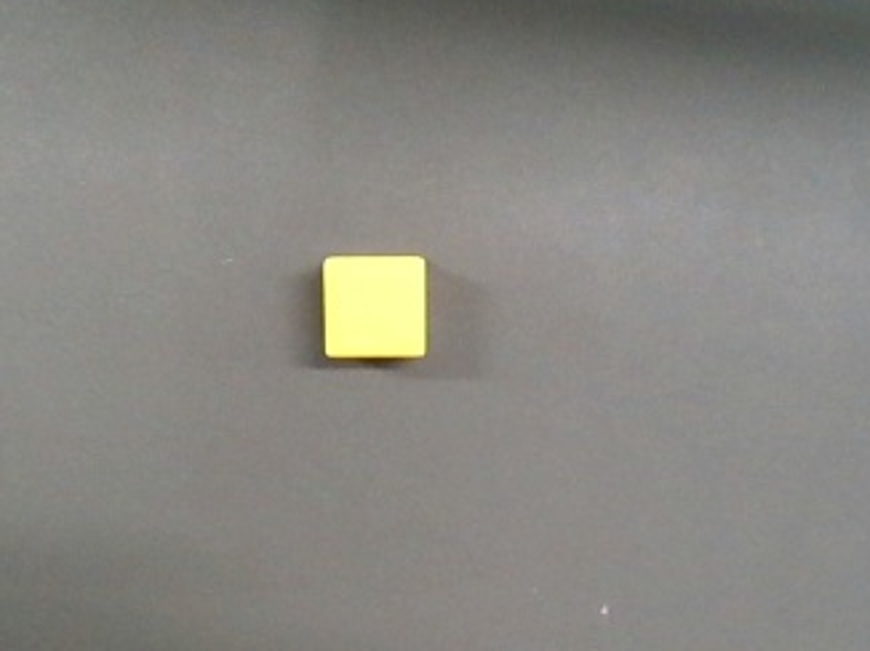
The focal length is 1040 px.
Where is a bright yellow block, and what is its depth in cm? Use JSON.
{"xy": [374, 292], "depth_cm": 51.9}
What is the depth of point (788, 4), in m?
0.54
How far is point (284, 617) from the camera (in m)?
0.59
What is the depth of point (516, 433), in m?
0.57
